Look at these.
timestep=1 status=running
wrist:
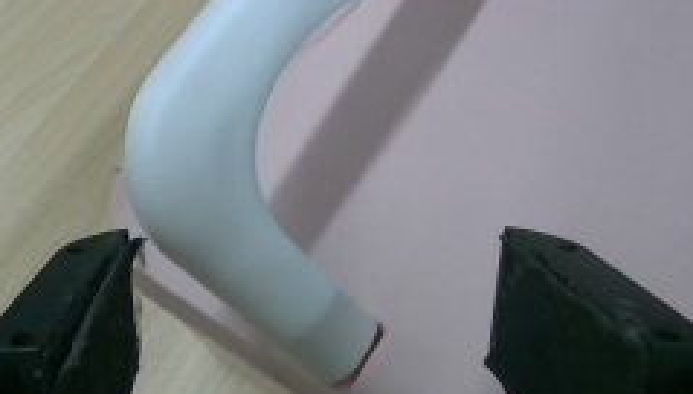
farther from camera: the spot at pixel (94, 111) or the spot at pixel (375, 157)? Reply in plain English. Of the spot at pixel (94, 111) and the spot at pixel (375, 157), the more remote from the camera is the spot at pixel (94, 111).
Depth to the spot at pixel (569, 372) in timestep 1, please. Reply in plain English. The spot at pixel (569, 372) in timestep 1 lies at roughly 3.3 in from the camera.
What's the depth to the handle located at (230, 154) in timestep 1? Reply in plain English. From where the picture was taken, the handle located at (230, 154) in timestep 1 is about 4.2 in away.
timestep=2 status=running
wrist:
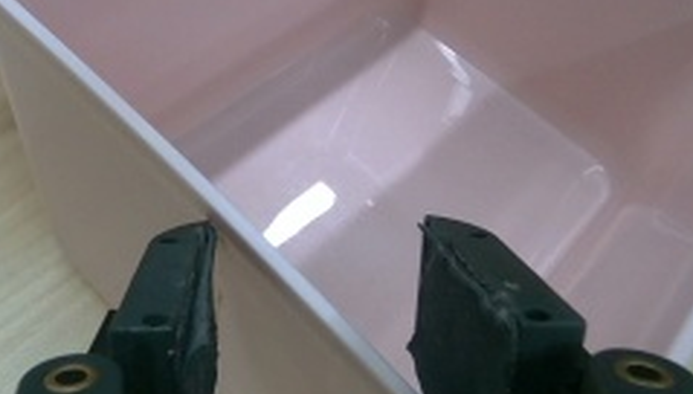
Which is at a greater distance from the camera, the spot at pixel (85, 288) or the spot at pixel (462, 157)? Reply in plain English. Given the spot at pixel (85, 288) and the spot at pixel (462, 157), the farther one from the lens is the spot at pixel (462, 157).
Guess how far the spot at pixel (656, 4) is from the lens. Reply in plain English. The estimated depth of the spot at pixel (656, 4) from the camera is 9.8 in.
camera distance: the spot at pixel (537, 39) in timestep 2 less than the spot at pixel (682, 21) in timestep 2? no
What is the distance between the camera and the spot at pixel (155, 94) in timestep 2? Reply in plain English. From where the picture was taken, the spot at pixel (155, 94) in timestep 2 is about 8.9 in away.
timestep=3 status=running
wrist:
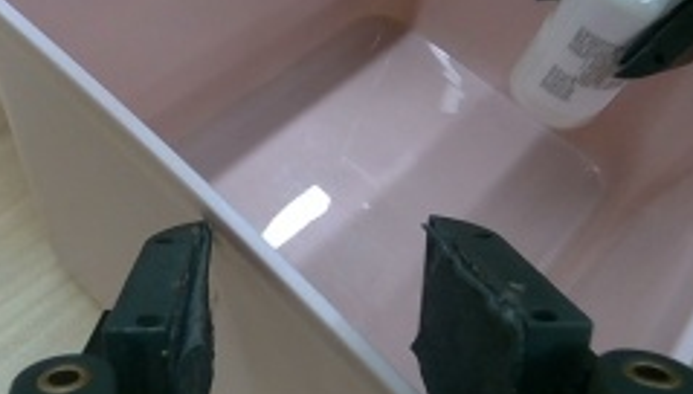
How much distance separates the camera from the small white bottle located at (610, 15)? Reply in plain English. The photo places the small white bottle located at (610, 15) at a depth of 7.5 in.
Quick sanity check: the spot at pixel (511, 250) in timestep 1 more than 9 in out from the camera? no
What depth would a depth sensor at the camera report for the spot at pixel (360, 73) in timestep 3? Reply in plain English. The depth of the spot at pixel (360, 73) in timestep 3 is 11.9 in.
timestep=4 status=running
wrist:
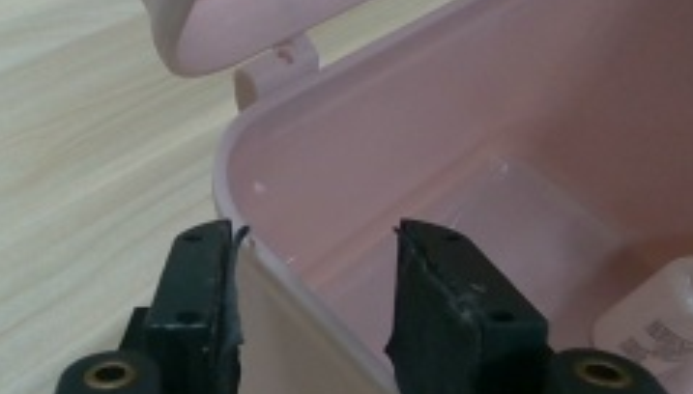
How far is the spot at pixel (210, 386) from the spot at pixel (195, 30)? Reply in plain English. The distance of the spot at pixel (210, 386) from the spot at pixel (195, 30) is about 3.4 in.
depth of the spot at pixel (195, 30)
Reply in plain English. The spot at pixel (195, 30) sits 5.2 in from the camera.
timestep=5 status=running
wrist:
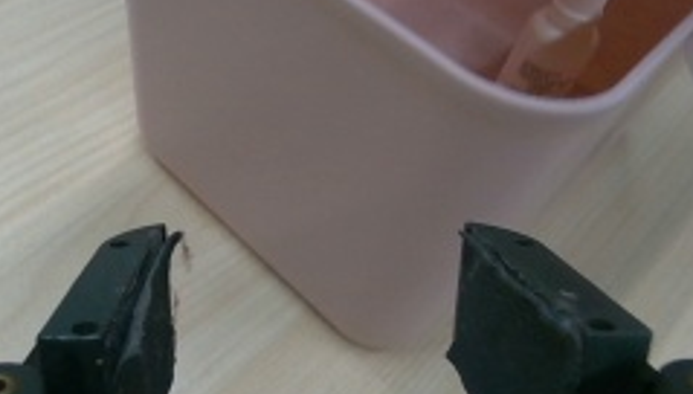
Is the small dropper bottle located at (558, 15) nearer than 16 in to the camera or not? yes
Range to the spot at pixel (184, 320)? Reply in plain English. Looking through the camera, the spot at pixel (184, 320) is about 8.6 in away.
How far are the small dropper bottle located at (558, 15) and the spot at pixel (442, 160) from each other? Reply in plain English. In the real scene, the small dropper bottle located at (558, 15) and the spot at pixel (442, 160) are separated by 6.0 in, point to point.
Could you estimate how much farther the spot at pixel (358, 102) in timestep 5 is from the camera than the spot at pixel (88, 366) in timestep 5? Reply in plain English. Measured from the camera, the spot at pixel (358, 102) in timestep 5 sits behind the spot at pixel (88, 366) in timestep 5 by 3.5 in.
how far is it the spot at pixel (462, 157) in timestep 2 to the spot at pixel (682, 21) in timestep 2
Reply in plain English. Going straight from the spot at pixel (462, 157) in timestep 2 to the spot at pixel (682, 21) in timestep 2 covers 3.7 in.
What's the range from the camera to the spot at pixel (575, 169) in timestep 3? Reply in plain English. The range from the camera to the spot at pixel (575, 169) in timestep 3 is 11.9 in.
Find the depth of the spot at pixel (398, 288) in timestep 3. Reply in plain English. The depth of the spot at pixel (398, 288) in timestep 3 is 9.6 in.
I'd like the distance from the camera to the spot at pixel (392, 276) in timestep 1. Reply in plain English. From where the picture was taken, the spot at pixel (392, 276) in timestep 1 is about 5.8 in away.
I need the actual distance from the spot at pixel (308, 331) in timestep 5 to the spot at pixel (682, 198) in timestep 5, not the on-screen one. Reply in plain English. Straight-line distance, the spot at pixel (308, 331) in timestep 5 to the spot at pixel (682, 198) in timestep 5: 7.8 in.
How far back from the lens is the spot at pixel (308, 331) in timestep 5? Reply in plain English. Looking through the camera, the spot at pixel (308, 331) in timestep 5 is about 8.9 in away.
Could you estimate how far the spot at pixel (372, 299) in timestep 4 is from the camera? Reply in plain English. The distance from the camera to the spot at pixel (372, 299) in timestep 4 is 10.1 in.
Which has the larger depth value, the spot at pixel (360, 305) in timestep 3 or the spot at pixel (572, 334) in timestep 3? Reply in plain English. For the spot at pixel (360, 305) in timestep 3 versus the spot at pixel (572, 334) in timestep 3, the deeper object is the spot at pixel (360, 305) in timestep 3.
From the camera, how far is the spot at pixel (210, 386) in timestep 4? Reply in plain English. From where the picture was taken, the spot at pixel (210, 386) in timestep 4 is about 2.8 in away.
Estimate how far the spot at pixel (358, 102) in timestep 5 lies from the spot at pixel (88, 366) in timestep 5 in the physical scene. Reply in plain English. The real-world distance between the spot at pixel (88, 366) in timestep 5 and the spot at pixel (358, 102) in timestep 5 is approximately 4.1 in.
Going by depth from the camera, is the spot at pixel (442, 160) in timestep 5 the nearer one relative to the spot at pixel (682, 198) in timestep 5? yes
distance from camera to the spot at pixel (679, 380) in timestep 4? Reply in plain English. The distance between the lens and the spot at pixel (679, 380) in timestep 4 is 10.8 in.
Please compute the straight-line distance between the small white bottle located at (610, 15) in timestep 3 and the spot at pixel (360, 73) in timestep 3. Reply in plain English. The real-world distance between the small white bottle located at (610, 15) in timestep 3 and the spot at pixel (360, 73) in timestep 3 is approximately 5.2 in.
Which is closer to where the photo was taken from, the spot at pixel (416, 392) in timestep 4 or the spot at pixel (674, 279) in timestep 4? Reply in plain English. Comparing how far the spot at pixel (416, 392) in timestep 4 and the spot at pixel (674, 279) in timestep 4 are from the camera, the nearer is the spot at pixel (416, 392) in timestep 4.
